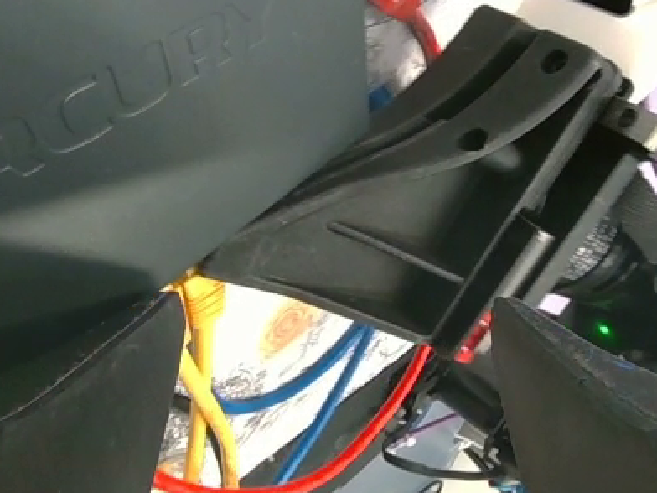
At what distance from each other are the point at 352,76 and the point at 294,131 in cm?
2.5

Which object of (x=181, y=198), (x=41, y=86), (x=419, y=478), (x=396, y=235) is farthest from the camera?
(x=419, y=478)

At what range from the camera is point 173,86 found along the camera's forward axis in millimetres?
129

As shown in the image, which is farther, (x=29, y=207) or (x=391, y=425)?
(x=391, y=425)

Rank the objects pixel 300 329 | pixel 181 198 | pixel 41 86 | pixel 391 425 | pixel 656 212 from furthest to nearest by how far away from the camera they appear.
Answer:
pixel 391 425, pixel 300 329, pixel 656 212, pixel 181 198, pixel 41 86

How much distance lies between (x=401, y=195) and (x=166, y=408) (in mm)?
89

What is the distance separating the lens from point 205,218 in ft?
0.515

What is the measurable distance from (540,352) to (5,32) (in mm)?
100

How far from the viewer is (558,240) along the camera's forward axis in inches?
7.65

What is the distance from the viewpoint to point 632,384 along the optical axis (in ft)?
0.300

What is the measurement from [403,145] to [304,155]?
3.1cm

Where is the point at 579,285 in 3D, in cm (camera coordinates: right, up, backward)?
(9.1, -1.4, -23.6)

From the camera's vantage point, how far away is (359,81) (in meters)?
0.180

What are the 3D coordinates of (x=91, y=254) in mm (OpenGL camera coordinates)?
(-48, -1, -134)

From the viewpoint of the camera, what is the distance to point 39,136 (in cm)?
11.2

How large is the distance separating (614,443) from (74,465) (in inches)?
2.87

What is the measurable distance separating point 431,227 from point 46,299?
4.46 inches

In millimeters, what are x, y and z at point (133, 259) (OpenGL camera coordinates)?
(-42, -3, -144)

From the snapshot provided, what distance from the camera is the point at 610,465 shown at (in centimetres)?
8.4

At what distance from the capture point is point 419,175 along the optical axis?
0.180m

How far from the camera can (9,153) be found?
109 mm

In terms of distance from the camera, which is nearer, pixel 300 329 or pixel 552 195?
pixel 552 195

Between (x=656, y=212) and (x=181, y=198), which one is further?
(x=656, y=212)
